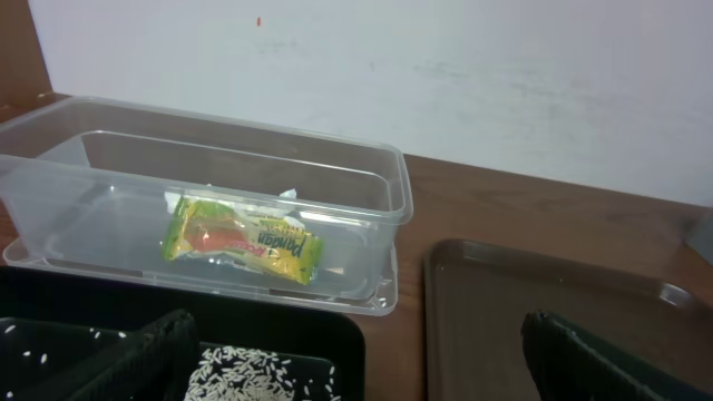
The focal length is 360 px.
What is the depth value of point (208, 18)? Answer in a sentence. From the lens, point (208, 18) is about 53.6cm away.
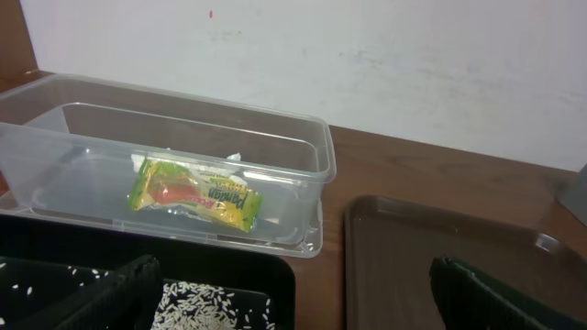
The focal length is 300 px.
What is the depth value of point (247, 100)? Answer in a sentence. From the lens, point (247, 100) is about 60.7cm away.
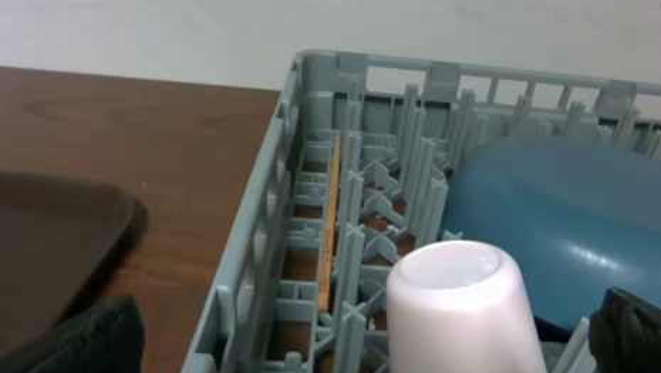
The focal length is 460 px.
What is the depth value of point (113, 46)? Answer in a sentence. From the lens, point (113, 46) is about 59.0cm away.
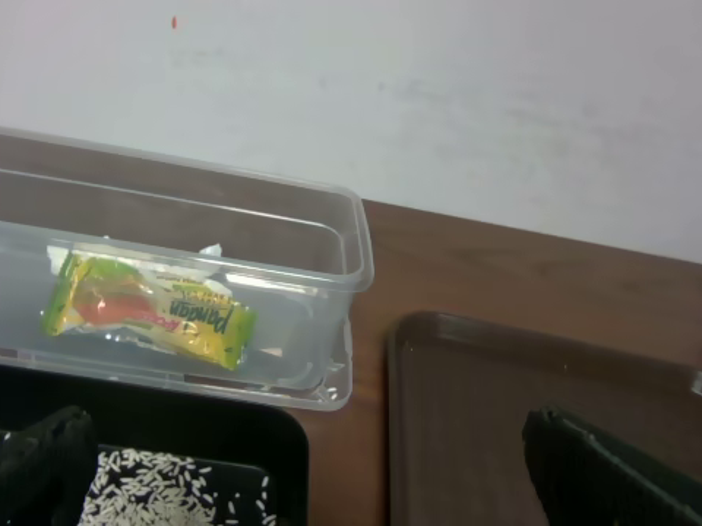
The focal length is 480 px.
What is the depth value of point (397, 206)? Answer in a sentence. From the lens, point (397, 206) is about 62.4cm away.
